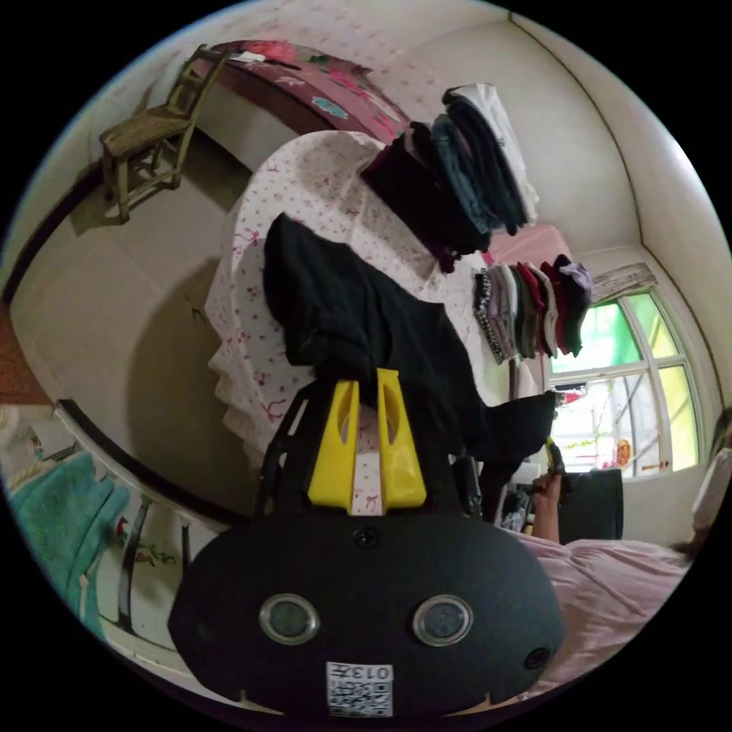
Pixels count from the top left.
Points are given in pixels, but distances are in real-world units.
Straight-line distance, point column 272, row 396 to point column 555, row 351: 112.4 centimetres.
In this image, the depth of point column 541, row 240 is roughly 167.9 centimetres.
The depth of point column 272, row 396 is 24.4 centimetres.
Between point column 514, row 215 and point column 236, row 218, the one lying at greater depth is point column 514, row 215.
